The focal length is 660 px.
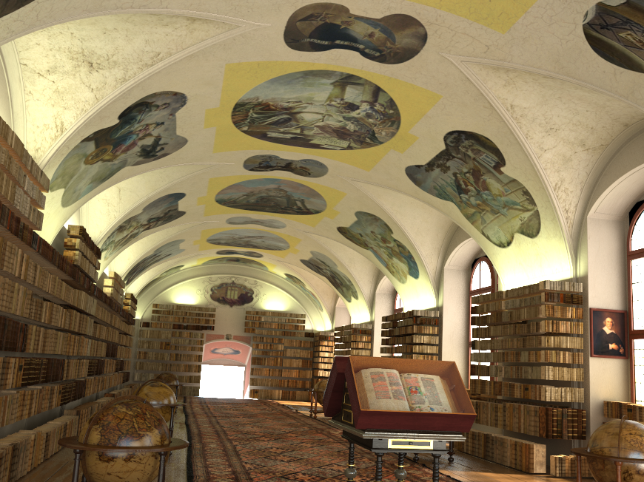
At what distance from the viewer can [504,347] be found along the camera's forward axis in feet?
48.3

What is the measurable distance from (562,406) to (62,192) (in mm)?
11253

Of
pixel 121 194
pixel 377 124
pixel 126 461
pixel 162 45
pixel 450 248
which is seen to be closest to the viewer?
pixel 126 461

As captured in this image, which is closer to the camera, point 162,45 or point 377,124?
point 162,45

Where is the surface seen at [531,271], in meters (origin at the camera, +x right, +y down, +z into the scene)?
(4.98, 0.73, 15.50)

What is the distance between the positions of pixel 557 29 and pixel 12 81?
8.78m

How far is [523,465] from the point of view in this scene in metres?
12.7

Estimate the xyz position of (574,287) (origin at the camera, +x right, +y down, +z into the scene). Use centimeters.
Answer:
(518, 95, 1335)

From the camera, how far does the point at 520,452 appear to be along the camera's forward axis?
13.0m

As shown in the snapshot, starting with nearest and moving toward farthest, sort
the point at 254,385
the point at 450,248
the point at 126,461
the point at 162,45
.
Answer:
the point at 126,461 < the point at 162,45 < the point at 450,248 < the point at 254,385

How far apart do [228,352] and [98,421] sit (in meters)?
32.6

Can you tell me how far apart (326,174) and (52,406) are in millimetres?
9595

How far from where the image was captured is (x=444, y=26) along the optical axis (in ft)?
35.1

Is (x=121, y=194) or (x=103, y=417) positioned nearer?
(x=103, y=417)

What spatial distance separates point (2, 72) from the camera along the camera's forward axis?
10678 mm

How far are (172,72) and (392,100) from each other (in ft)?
14.9

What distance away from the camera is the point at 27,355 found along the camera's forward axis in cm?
1363

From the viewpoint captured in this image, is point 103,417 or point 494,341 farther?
point 494,341

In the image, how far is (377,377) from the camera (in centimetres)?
697

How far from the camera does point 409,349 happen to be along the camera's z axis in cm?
2101

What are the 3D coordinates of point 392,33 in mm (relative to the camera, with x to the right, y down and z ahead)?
(1202, -3524, 11177)

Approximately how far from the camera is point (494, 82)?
11.9m

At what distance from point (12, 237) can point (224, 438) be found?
790 centimetres
